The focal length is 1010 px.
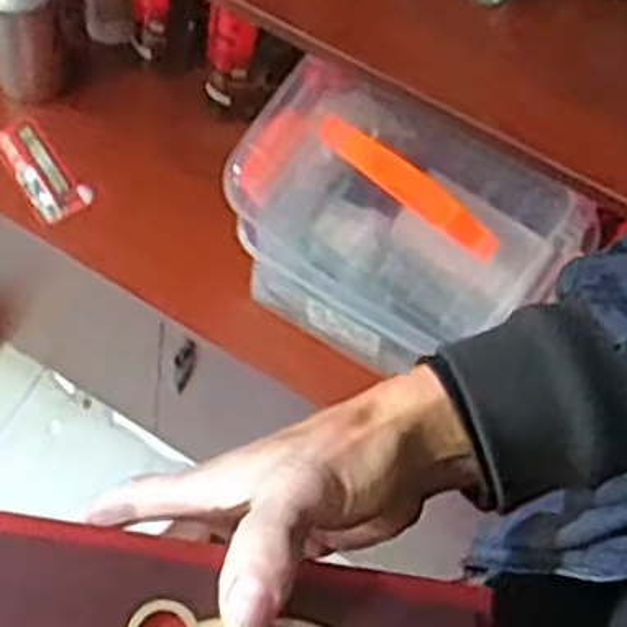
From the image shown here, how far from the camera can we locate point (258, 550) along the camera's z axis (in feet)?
1.278

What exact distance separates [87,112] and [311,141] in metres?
0.278

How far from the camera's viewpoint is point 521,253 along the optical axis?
89.5 cm

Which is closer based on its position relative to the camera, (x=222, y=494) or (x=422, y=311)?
(x=222, y=494)

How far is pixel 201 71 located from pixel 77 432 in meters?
0.664

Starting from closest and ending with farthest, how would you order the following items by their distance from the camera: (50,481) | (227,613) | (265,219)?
(227,613) < (265,219) < (50,481)

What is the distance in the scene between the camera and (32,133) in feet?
3.230

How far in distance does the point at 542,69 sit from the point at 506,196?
0.200 m

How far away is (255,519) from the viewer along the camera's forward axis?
1.300ft

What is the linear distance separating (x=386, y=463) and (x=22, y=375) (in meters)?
1.138

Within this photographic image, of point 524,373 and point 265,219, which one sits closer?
point 524,373

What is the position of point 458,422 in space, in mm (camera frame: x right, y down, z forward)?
(61, 45, 455)

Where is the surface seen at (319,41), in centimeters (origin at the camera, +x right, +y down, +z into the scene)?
(0.4, -18.4, 67.6)

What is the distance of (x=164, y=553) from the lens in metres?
0.403

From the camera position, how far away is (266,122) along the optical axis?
825 mm

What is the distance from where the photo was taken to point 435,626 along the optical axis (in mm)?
410

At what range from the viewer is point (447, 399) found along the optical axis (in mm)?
449

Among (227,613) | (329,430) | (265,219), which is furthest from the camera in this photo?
(265,219)

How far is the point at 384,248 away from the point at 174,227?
0.254 meters

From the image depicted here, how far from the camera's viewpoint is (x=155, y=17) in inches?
37.34

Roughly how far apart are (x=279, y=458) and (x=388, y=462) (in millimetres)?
44

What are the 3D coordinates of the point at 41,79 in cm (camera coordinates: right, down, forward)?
(-27.0, -23.2, 96.9)

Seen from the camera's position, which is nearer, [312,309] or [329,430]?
[329,430]
